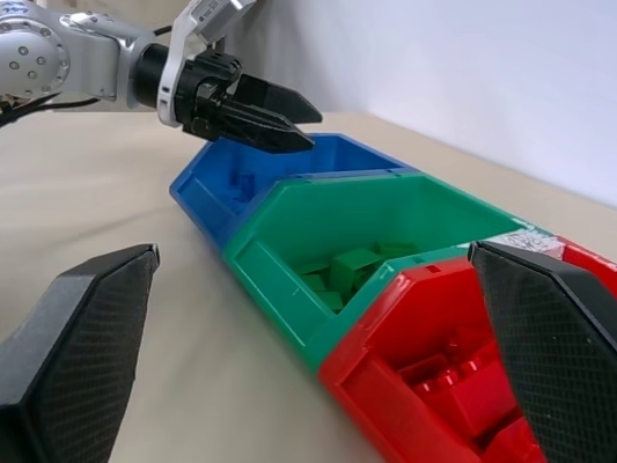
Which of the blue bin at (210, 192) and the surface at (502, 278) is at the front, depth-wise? The surface at (502, 278) is closest.
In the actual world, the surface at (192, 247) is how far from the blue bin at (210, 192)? I'd say 5.0 centimetres.
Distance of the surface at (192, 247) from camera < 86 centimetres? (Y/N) Y
